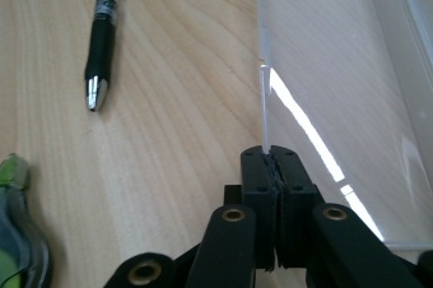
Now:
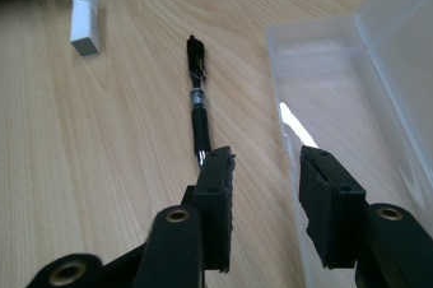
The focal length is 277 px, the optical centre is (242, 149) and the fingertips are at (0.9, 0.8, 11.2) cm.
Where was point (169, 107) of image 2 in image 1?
[70, 19]
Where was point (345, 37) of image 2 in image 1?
out of view
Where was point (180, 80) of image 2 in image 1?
out of view
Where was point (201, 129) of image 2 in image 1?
[101, 47]
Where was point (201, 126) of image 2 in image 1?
[101, 44]
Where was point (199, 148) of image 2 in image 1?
[92, 70]
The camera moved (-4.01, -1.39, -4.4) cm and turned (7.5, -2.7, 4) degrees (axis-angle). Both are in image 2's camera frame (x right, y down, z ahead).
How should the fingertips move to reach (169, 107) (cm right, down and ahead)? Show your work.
Same point in image 1: (70, 19)
Lens distortion: small
Corrected for the turn = (70, 19) rotated by (-7.5, 2.7, -4) degrees = (88, 74)
Disparity in x = 88 − 169 = -81 px
Pixels from centre = 88 − 242 = -154 px
Depth = (focal length × move right − pixels from centre × move ahead) ÷ disparity = (277 × (-4.01) − (-154) × (-4.4)) ÷ (-81) = (-1110.77 − 677.6) ÷ (-81) = -1788.37 ÷ (-81) = 22.1 cm
Right of the camera = (x − centre x) × depth ÷ focal length = (169 − 242) × 22.1 ÷ 277 = -5.8 cm
Down from the camera = (y − centre y) × depth ÷ focal length = (107 − 149) × 22.1 ÷ 277 = -3.4 cm
Offset = (right, down, depth) − fingertips = (-5.8, -3.4, 22.1) − (0.9, 0.8, 11.2) = (-6.7, -4.2, 10.9) cm
Is that point where the fingertips would close? no
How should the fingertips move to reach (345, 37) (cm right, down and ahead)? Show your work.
Same point in image 1: out of view, so can't triangulate
Estimated depth ≈ 24.2 cm
Right of the camera ≈ 9.1 cm
Down from the camera ≈ -9.9 cm
Offset = (right, down, depth) − fingertips = (9.1, -9.9, 24.2) − (0.9, 0.8, 11.2) = (8.2, -10.7, 13.0) cm
Is that point where the fingertips would close? no
